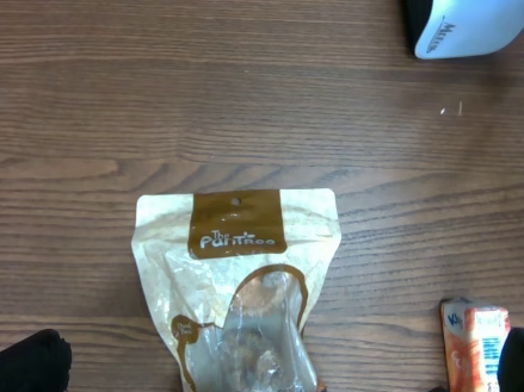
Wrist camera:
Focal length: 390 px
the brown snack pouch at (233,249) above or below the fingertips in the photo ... Above.
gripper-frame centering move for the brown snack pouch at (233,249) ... 28 mm to the left; 70 mm down.
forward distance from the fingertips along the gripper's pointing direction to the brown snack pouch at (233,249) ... 165 mm.
